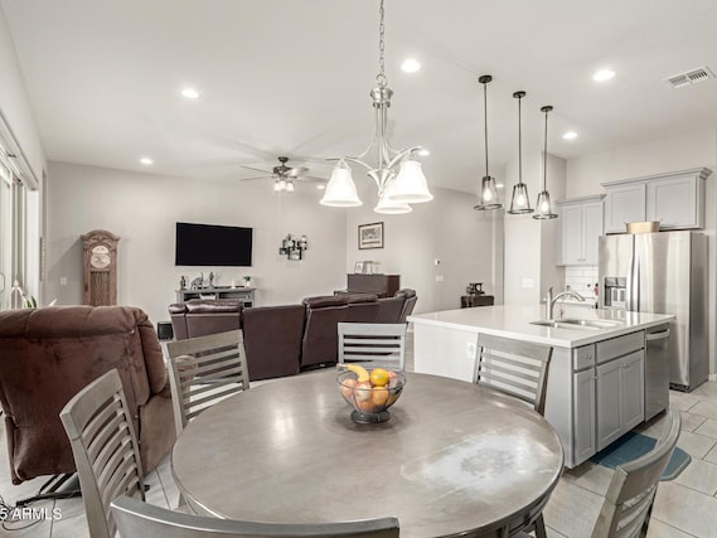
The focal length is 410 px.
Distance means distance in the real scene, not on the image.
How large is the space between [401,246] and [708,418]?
5745mm

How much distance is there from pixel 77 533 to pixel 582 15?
406cm

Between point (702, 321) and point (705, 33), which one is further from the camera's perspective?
point (702, 321)

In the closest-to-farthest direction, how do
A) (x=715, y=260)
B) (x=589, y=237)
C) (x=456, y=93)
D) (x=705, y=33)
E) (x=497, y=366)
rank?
(x=497, y=366) < (x=705, y=33) < (x=456, y=93) < (x=715, y=260) < (x=589, y=237)

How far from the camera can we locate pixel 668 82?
341 cm

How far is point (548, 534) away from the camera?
6.43 ft

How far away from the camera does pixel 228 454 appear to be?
1.24 meters

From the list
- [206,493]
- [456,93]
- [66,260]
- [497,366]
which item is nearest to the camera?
[206,493]

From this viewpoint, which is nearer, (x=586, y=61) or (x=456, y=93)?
(x=586, y=61)

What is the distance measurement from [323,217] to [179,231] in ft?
10.0

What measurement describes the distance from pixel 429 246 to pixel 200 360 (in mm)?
6497

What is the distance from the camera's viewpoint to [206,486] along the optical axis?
1.07 metres

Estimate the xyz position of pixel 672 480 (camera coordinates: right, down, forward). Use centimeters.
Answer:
(192, 129, 243)

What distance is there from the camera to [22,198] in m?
4.61

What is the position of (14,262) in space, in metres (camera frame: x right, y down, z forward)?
(-3.45, -0.06, 4.29)

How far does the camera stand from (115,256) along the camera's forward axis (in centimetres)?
685

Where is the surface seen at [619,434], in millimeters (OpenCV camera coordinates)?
(1823, 1152, 2796)

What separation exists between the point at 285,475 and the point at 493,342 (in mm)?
1293

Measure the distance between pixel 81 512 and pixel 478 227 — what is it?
8.24 metres

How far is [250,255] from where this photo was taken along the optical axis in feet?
27.3

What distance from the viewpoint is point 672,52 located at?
294 centimetres

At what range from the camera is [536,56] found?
3.06 m

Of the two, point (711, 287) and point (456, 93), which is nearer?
point (456, 93)
